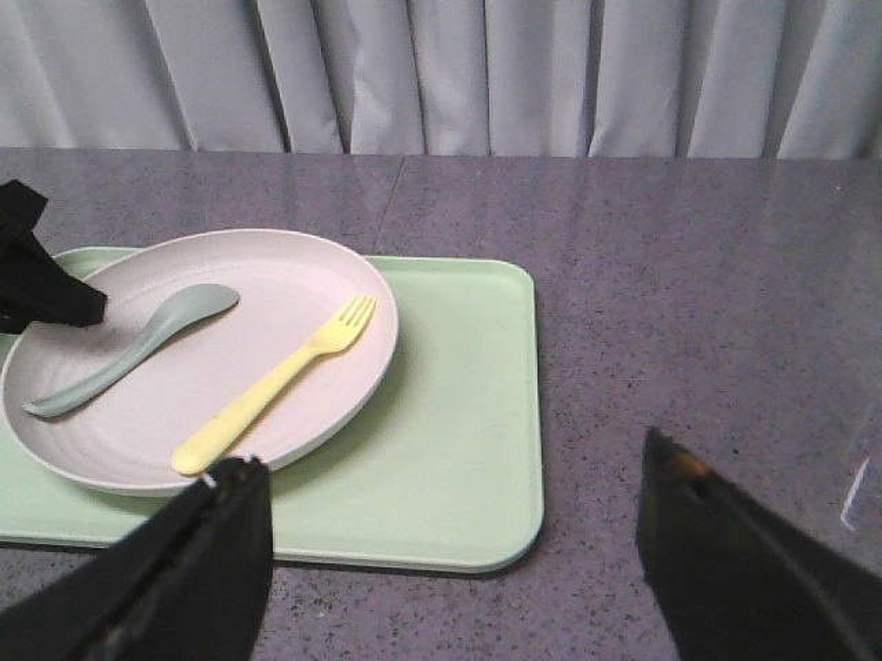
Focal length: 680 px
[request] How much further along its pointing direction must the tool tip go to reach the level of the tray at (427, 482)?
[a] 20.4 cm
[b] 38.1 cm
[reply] a
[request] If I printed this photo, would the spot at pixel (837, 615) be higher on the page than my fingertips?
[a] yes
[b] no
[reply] b
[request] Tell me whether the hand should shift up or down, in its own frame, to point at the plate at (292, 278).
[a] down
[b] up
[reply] a
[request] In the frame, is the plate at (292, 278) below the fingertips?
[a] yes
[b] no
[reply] b
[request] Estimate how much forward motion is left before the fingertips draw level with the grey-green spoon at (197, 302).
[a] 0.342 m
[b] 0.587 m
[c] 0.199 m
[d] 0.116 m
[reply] a
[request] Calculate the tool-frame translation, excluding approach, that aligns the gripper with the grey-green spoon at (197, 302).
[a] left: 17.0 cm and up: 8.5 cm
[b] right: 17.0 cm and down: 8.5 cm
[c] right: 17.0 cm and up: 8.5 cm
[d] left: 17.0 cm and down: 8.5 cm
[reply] d
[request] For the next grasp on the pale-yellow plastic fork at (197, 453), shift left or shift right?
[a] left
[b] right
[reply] a
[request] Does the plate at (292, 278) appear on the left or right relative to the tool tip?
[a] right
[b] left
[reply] b
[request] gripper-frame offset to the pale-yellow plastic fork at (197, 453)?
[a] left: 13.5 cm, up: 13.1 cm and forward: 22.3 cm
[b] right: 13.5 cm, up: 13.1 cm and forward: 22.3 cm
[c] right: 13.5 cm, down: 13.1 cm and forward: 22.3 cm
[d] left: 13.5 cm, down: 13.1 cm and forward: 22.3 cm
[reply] d
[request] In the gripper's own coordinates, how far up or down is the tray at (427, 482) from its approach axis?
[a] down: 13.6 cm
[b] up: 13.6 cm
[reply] a
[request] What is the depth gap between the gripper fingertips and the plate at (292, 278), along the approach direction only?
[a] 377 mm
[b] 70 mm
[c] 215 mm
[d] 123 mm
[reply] a
